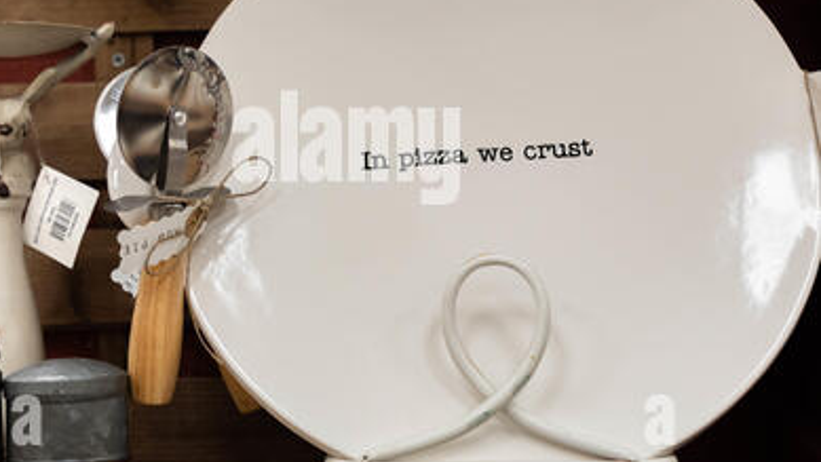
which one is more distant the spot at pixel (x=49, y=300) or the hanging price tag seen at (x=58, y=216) the spot at pixel (x=49, y=300)
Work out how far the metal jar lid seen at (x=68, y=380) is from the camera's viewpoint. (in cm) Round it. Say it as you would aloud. one hundred two centimetres
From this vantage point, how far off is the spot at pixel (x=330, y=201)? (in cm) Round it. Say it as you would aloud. one hundred nine centimetres
